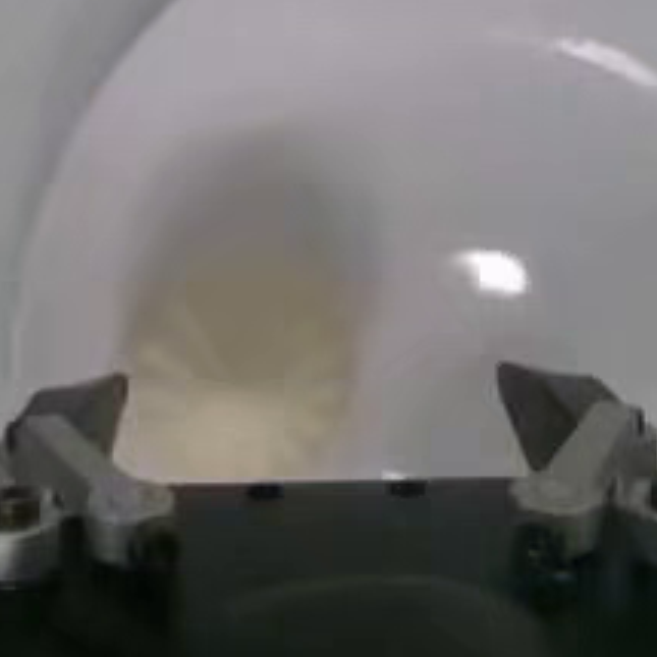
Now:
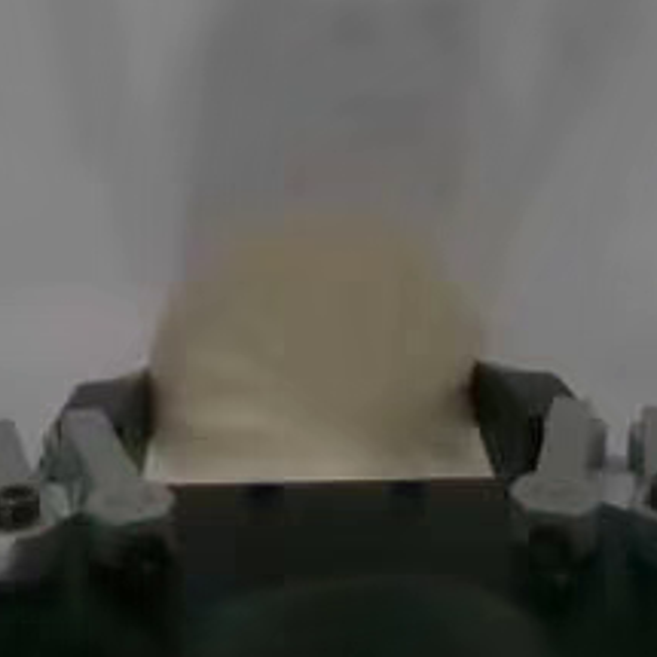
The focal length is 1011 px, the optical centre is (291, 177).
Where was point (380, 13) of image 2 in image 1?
[499, 356]
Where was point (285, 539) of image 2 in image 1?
on the gripper
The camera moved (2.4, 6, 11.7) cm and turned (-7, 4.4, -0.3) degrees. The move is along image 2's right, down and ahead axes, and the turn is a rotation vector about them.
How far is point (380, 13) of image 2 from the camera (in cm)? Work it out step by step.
Same point in image 1: (499, 356)
Lens distortion: small
With the camera's turn undone = (499, 356) rotated by (7, -4.4, 0.3) degrees = (416, 230)
Shift in y = 230 − 13 = 217 px
Pixels from centre = 230 − 177 = 53 px
Depth = (focal length × move down − pixels from centre × move ahead) / shift = (1011 × 6 − 53 × 11.7) / 217 = (6066 − 620.1) / 217 = 5445.9 / 217 = 25.1 cm
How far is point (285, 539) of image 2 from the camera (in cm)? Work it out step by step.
Same point in image 1: it moves with the camera, so can't triangulate
Depth by eye ≈ 15.2 cm
